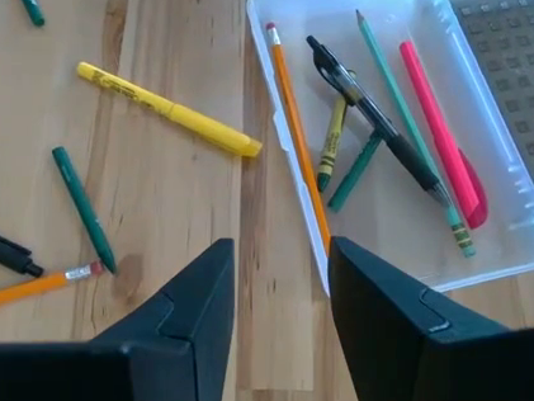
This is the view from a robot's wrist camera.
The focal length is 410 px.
**Question:** What is the projected distance from the fingertips to the orange pencil at <296, 131> along the approach direction, in centimeters?
**Answer:** 17.3 cm

**Question:** Are the gripper and the orange pencil at <296, 131> aligned to within 1 cm? Answer yes or no.
**Answer:** no

